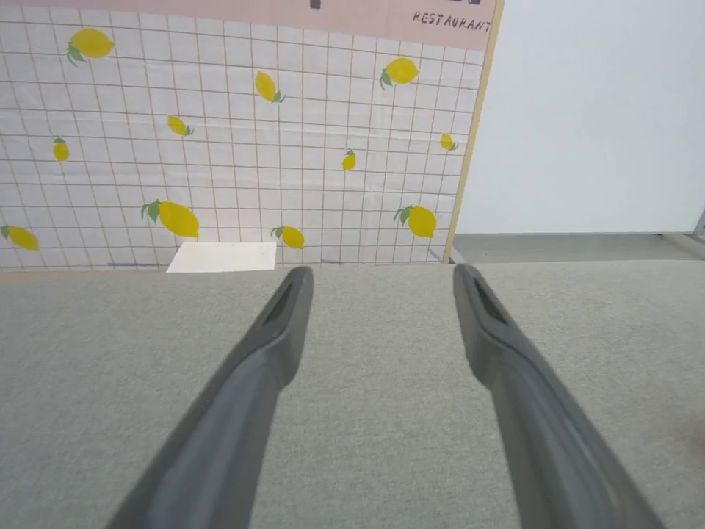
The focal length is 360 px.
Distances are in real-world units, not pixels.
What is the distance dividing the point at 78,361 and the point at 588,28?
1.198m

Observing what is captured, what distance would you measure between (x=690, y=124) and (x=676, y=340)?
3.783 feet

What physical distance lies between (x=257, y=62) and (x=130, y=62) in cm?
21.9

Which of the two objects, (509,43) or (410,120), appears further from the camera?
(509,43)

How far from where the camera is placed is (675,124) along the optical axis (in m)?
1.032

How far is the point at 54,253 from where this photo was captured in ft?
2.604

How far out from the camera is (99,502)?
181mm

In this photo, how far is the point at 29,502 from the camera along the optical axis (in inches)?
7.06

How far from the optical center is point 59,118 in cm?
66.2

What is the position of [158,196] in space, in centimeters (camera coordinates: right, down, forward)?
(-40.2, -14.2, 76.2)

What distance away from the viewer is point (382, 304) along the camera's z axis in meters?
0.334

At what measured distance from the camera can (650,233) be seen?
4.073ft

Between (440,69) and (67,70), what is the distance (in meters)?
0.682

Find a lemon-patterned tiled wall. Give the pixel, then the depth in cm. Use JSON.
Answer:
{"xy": [194, 133], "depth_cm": 70.9}

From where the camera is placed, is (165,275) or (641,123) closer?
(165,275)

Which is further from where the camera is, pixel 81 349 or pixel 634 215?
pixel 634 215

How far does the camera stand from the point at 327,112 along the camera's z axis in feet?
2.373

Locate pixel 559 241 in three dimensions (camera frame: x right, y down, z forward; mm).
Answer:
(686, -77, 1172)
